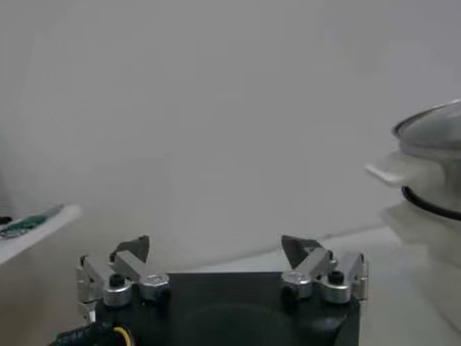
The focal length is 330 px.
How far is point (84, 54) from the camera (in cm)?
67.3
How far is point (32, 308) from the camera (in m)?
0.788
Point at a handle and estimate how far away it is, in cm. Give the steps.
Position in the image: (402, 170)
Edge pixels: (370, 162), (443, 182)
Size in the image = √((443 - 370)² + (182 - 162)²) = 76 px
Real size ≈ 7.6 cm
Depth = focal length · real size / size in the image = 330 · 7.6 / 76 = 33.0 cm
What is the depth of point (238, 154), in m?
0.657
